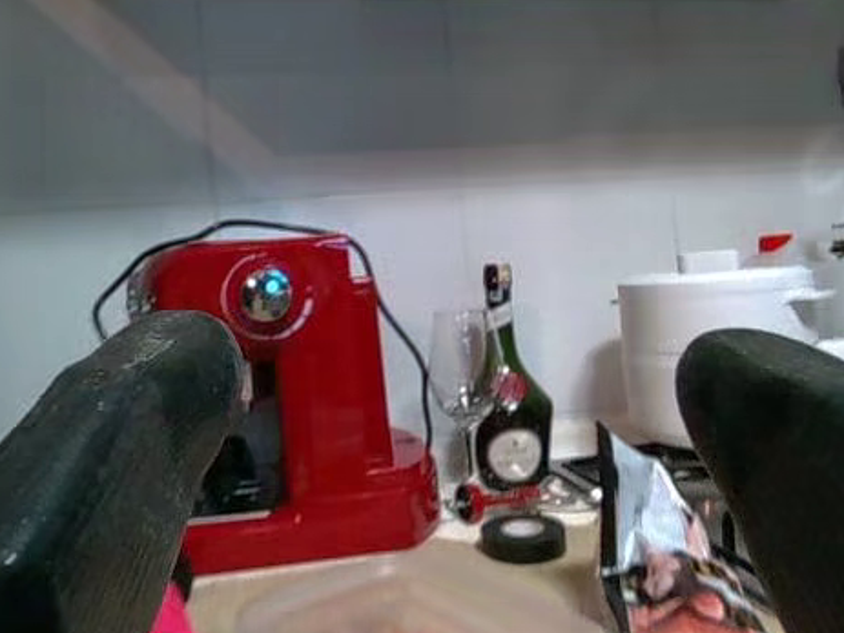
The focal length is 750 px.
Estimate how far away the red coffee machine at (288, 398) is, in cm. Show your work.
Physical size: about 27.2 cm
Endpoints: (257, 242), (320, 557)
Size in the image = sqrt((320 - 257)^2 + (557 - 242)^2) = 321 px
Distance = focal length * physical size / size in the image = 750 * 27.2 / 321 = 63.6 cm
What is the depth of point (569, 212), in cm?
91.0
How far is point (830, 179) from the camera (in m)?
0.99
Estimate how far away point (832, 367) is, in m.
0.08
